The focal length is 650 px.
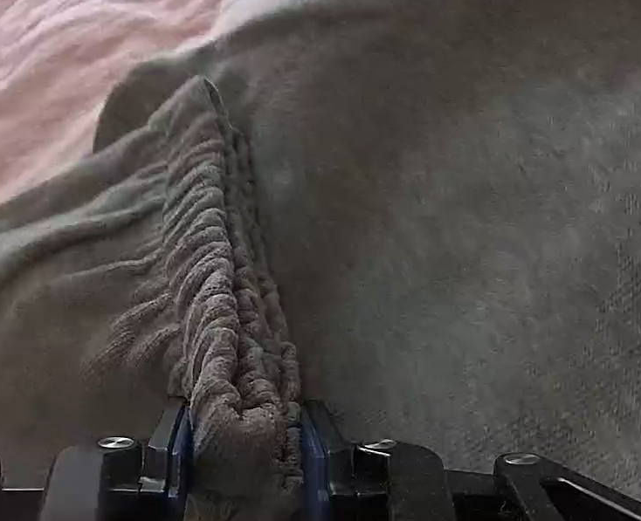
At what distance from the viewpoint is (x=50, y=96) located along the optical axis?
0.41 m

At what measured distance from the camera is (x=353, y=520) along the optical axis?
0.287ft

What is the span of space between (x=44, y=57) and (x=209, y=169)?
0.37 m

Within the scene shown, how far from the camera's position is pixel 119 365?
5.63 inches

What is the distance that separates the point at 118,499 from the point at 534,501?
0.190 feet

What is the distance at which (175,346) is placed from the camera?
5.47 inches

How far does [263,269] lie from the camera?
6.12 inches

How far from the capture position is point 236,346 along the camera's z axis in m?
0.13

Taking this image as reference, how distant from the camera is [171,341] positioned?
0.14 m

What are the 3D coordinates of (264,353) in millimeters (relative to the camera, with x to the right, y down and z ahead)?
(-12, 20, 134)

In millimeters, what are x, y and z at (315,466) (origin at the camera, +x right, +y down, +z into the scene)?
(0, 32, 98)

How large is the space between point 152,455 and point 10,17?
0.73m

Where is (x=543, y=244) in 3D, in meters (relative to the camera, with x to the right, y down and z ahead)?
(0.054, -0.004, 0.151)

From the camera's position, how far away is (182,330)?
0.457ft

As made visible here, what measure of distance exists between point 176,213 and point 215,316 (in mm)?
37

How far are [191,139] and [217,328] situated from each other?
67mm

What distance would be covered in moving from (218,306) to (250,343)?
0.41 inches

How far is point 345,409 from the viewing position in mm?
148
